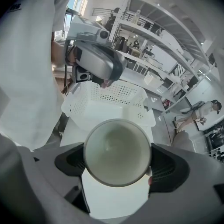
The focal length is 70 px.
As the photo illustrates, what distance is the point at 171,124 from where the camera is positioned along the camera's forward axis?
5.820 ft

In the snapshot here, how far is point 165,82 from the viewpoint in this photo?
3.187m

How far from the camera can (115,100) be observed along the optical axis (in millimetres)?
491

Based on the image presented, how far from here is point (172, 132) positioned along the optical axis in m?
1.611

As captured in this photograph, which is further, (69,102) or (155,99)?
(155,99)

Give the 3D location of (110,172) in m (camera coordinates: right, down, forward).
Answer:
(-0.005, 0.083, 0.073)

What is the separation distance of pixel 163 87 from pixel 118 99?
1916mm

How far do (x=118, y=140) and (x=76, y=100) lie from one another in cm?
28.7

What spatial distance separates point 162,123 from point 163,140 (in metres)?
0.537

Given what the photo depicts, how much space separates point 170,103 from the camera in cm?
172.6

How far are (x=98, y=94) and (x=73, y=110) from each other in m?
0.217

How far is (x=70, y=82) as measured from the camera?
154.8 centimetres

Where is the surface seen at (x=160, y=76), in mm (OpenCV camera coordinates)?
(2916, -2160, 3067)

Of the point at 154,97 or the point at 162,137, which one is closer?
the point at 162,137

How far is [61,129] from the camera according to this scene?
36.0 cm

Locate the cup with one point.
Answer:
[117, 152]

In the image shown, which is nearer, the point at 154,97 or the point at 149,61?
the point at 149,61

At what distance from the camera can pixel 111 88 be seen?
1.340ft
